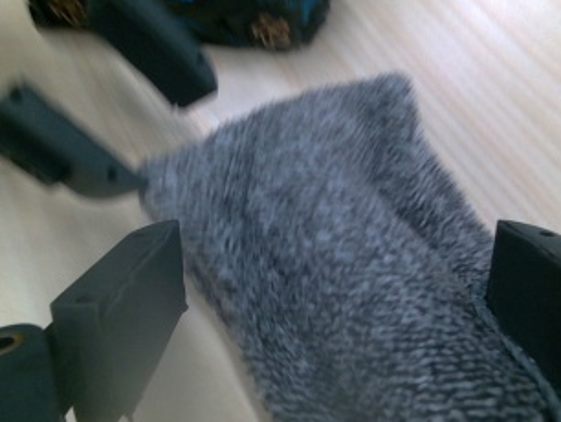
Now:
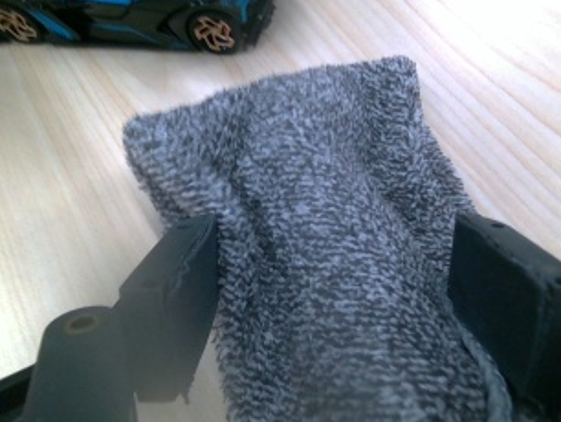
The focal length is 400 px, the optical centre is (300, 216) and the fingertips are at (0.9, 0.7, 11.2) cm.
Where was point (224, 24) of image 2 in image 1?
[283, 25]
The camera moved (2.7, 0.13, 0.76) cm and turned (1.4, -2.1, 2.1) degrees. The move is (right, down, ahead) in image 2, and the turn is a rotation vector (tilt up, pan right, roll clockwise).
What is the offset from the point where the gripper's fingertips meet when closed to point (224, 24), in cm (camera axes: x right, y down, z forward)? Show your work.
In image 1: (283, 25)
Lens distortion: small
Without the rotation = (283, 25) rotated by (-1.4, 2.1, -2.1) degrees = (291, 38)
Disparity in x = 291 − 224 = 67 px
Pixels from centre = 291 − 300 = -9 px
Depth = (focal length × move right − pixels from centre × move ahead) / disparity = (400 × 2.7 − (-9) × 0.76) / 67 = (1080 − (-6.84)) / 67 = 1086.84 / 67 = 16.2 cm
Right of the camera = (x − centre x) × depth / focal length = (224 − 300) × 16.2 / 400 = -3.1 cm
Down from the camera = (y − centre y) × depth / focal length = (24 − 216) × 16.2 / 400 = -7.8 cm
From the fingertips = (right, down, depth) − fingertips = (-3.1, -7.8, 16.2) − (0.9, 0.7, 11.2) = (-4.0, -8.5, 5.0) cm
Between the fingers? no
